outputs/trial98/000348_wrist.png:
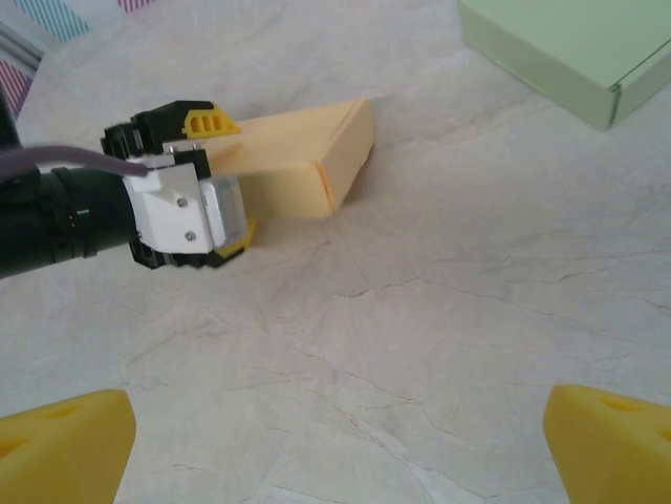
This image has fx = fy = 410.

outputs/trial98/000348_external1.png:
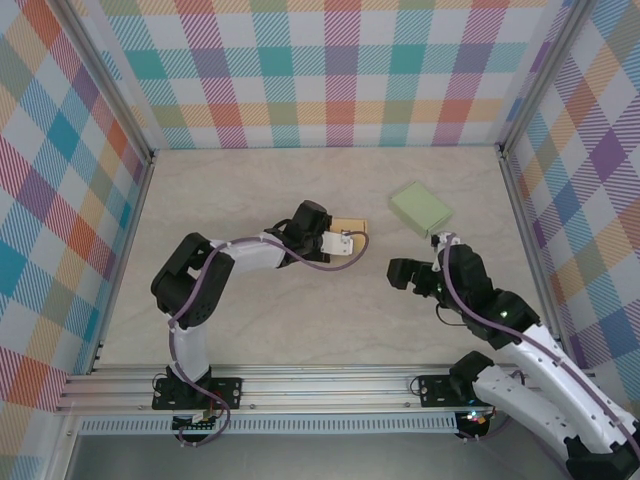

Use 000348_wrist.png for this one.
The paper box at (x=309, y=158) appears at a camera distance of 28.2 centimeters.
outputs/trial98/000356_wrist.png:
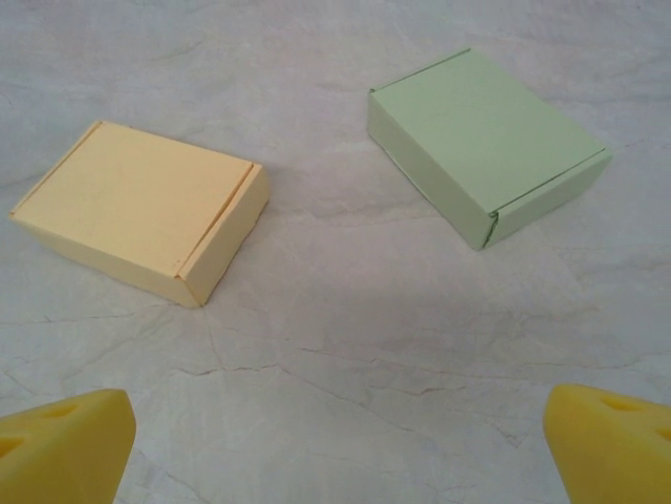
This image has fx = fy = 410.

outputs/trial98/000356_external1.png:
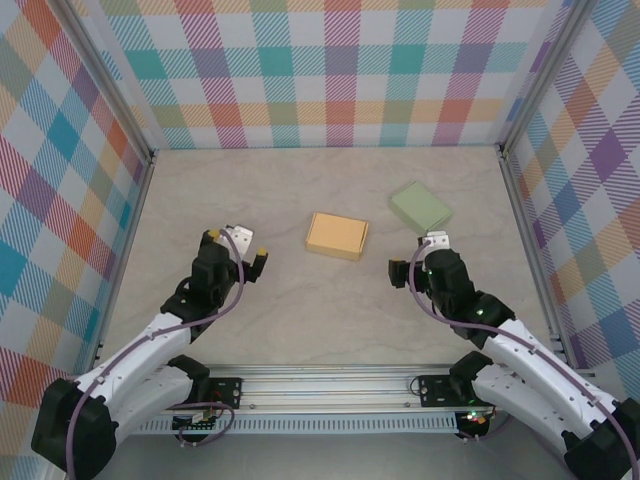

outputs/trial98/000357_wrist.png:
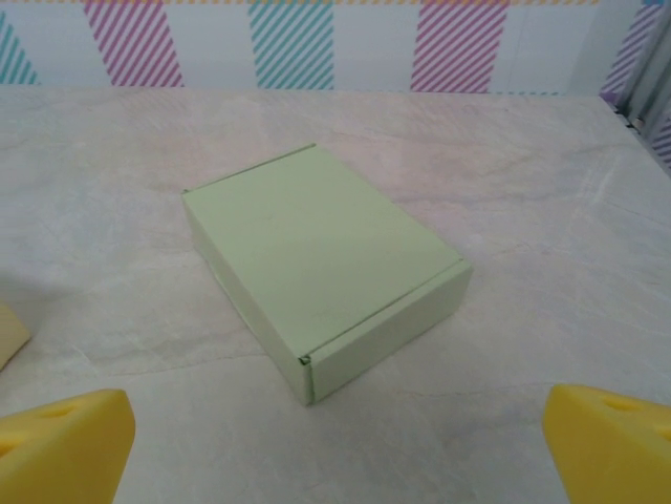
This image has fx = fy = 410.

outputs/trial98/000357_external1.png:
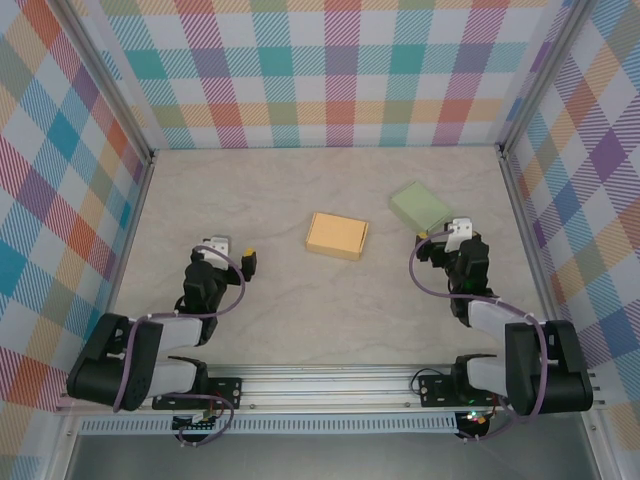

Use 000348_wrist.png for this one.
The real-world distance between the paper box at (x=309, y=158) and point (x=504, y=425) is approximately 20.9 centimeters.
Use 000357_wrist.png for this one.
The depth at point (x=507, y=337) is 23.2 centimeters.
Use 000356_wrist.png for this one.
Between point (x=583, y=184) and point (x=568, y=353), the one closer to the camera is point (x=568, y=353).
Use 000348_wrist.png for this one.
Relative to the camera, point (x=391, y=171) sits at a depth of 34.0 centimeters.
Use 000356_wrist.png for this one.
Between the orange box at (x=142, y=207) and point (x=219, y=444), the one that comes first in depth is point (x=219, y=444).
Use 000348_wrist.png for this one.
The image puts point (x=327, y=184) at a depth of 28.6 centimeters.
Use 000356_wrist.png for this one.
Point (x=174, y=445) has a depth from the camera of 24.1 centimeters.
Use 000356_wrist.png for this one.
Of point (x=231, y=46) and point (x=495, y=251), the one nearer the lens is point (x=495, y=251).
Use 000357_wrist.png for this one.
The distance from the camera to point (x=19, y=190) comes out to 33.0 centimeters.
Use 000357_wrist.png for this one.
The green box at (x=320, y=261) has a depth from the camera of 21.6 centimeters.
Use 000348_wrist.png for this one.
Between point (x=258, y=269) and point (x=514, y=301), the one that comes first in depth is point (x=514, y=301).
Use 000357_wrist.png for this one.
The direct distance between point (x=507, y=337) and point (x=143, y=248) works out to 24.1 centimeters.
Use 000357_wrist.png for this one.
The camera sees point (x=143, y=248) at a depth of 28.3 centimeters.
